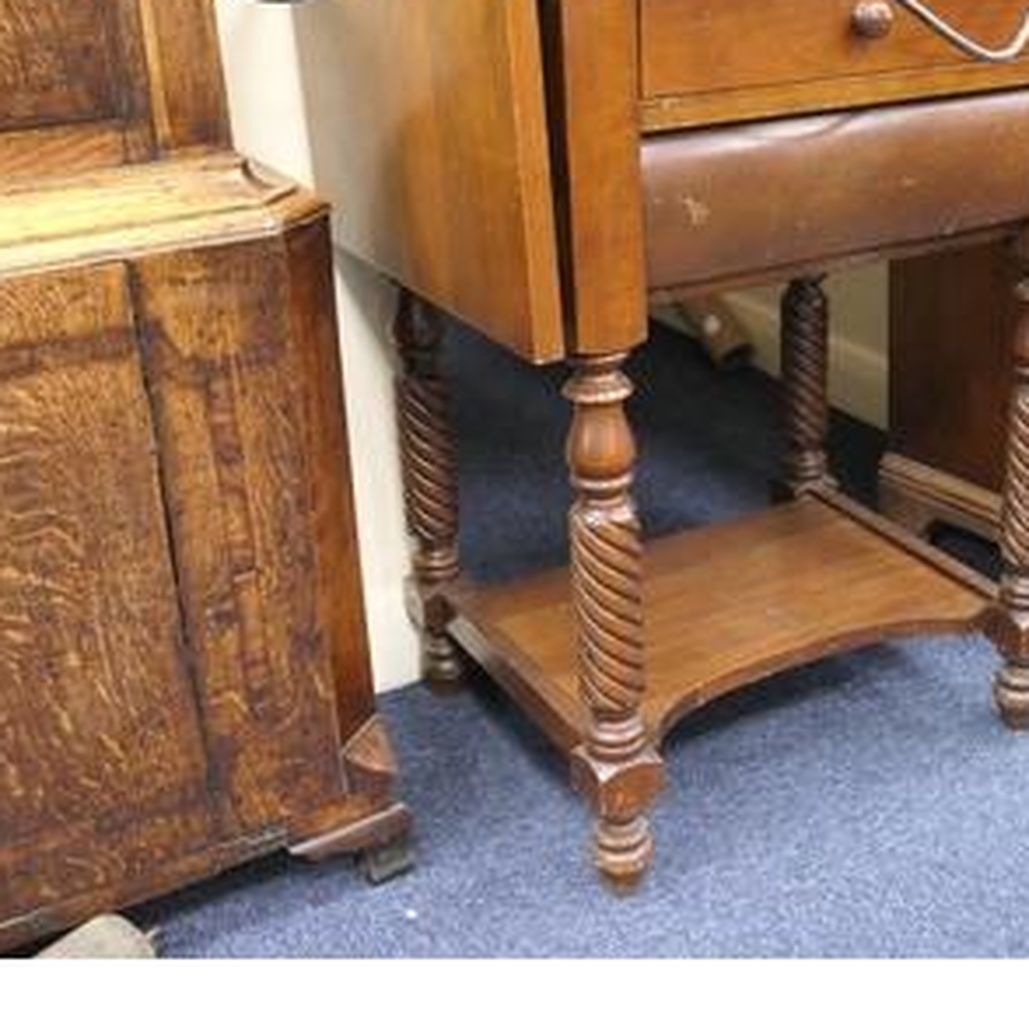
Check whether the width of the dark wooden leg near (607, 621) is under 0.03 metres. (Y/N)
Answer:
N
how long is the thing, the dark wooden leg near (607, 621)
Measure in m.
Answer:
0.42 metres
how far away is the walnut drop leaf work table from the camera in this shot
Measure in m.
Answer:
1.74 metres
